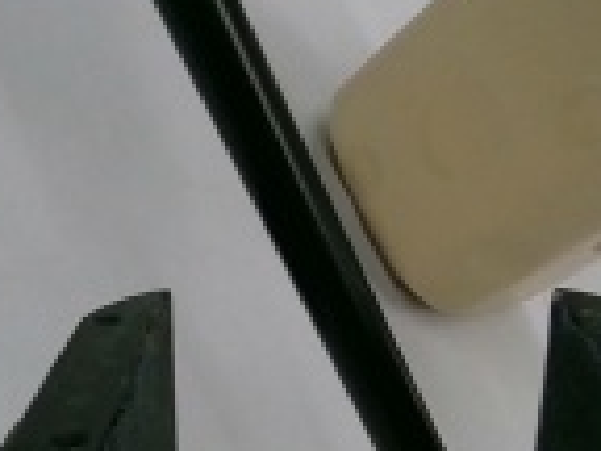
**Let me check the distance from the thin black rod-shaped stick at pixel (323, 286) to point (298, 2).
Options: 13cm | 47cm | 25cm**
25cm

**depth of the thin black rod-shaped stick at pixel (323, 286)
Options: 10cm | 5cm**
10cm

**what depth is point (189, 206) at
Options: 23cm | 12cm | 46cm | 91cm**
23cm

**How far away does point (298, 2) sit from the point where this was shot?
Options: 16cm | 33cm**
33cm

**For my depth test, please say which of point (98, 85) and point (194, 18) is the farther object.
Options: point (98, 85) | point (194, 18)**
point (98, 85)

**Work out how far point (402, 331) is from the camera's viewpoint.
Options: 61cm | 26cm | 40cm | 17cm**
26cm

